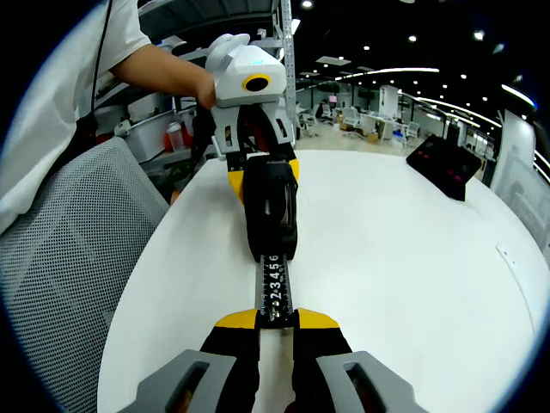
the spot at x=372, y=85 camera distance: 406 cm
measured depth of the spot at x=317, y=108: 490 cm
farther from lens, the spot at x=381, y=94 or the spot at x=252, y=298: the spot at x=381, y=94
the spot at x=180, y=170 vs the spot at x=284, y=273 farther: the spot at x=180, y=170
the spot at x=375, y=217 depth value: 22 cm
